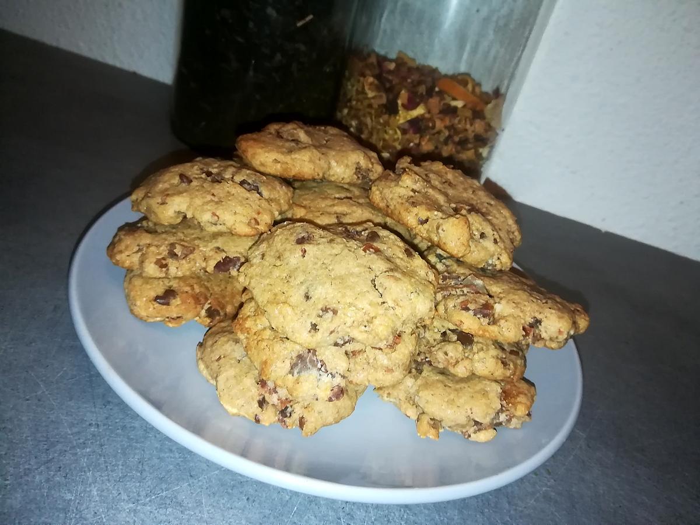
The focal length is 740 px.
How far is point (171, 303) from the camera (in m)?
0.279
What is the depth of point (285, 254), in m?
0.270
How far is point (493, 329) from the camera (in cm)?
27.9
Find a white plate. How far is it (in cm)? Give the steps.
Location: (282, 452)
Endpoints: (83, 343), (531, 469)
Apparent size = sqrt((531 - 83)^2 + (469 - 343)^2) = 465 px
Real size: about 16.7 cm
Distance from the camera = focal length * real size / apparent size = 740 * 16.7 / 465 = 26.6 cm
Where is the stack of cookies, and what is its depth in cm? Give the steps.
Location: (342, 283)
Endpoints: (122, 227), (559, 346)
Apparent size = sqrt((559 - 122)^2 + (346 - 227)^2) = 453 px
Real size: about 17.4 cm
Distance from the camera = focal length * real size / apparent size = 740 * 17.4 / 453 = 28.4 cm
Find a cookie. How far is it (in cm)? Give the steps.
Location: (339, 284)
Endpoints: (239, 272), (434, 295)
Apparent size = sqrt((434 - 239)^2 + (295 - 272)^2) = 196 px
Real size: about 7.0 cm
Distance from the camera = focal length * real size / apparent size = 740 * 7.0 / 196 = 26.4 cm
